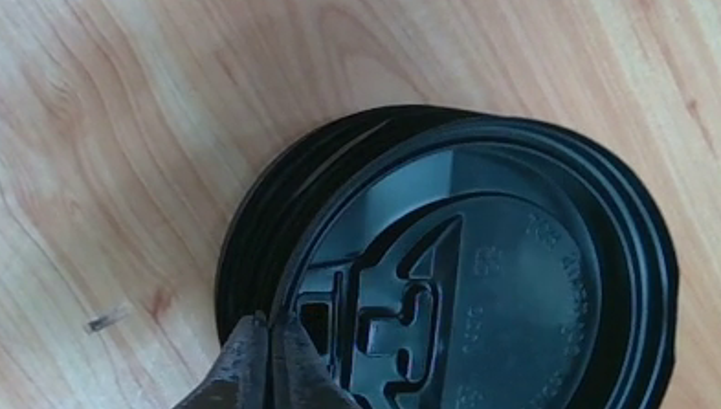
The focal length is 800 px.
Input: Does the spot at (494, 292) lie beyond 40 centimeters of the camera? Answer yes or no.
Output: no
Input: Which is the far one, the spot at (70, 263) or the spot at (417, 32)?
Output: spot at (417, 32)
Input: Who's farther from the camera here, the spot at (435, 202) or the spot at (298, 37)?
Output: spot at (298, 37)
